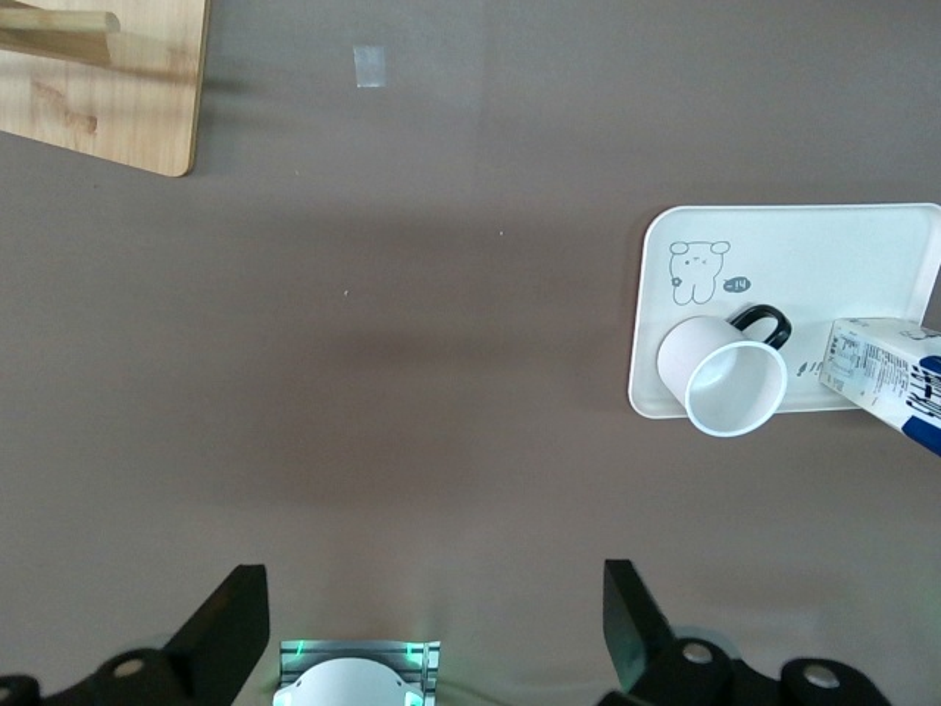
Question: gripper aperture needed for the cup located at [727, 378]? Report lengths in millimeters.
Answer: 106mm

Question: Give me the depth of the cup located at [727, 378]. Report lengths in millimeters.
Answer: 592mm

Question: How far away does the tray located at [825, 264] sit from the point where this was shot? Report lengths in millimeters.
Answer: 556mm

